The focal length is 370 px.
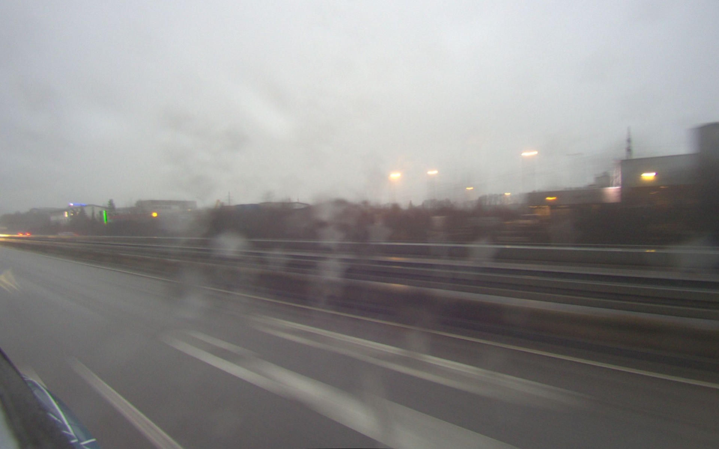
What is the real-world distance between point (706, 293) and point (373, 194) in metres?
26.1

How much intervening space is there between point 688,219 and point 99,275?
75.1 ft

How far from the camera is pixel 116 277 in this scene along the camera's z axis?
1192 centimetres

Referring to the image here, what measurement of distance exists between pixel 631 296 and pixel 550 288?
3.00 feet

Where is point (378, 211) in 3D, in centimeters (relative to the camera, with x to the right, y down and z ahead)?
(194, -93, 2991)

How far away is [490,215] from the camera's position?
2022cm

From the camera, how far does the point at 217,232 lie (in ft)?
129

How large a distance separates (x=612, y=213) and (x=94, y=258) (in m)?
25.2

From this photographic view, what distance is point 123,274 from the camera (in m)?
12.9

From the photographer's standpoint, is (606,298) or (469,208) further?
(469,208)

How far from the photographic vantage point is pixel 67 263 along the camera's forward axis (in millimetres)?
17924

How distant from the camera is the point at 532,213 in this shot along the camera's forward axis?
71.4 feet

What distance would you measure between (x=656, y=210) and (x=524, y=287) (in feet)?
50.8

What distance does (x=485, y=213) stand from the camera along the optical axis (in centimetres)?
2112

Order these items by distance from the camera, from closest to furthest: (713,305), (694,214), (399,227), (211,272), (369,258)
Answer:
(713,305) → (369,258) → (211,272) → (694,214) → (399,227)

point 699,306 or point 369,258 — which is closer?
point 699,306

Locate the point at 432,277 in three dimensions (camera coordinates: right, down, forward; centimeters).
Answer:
(135, 91, 640)

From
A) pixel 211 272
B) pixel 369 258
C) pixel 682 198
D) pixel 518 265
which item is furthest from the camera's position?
pixel 682 198

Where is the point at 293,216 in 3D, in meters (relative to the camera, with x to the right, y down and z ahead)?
(-5.37, -0.60, 33.29)

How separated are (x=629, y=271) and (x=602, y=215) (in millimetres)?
14436

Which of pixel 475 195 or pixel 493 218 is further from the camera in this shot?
pixel 475 195

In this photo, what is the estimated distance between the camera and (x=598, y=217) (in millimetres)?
17611

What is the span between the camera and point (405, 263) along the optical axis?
761 centimetres
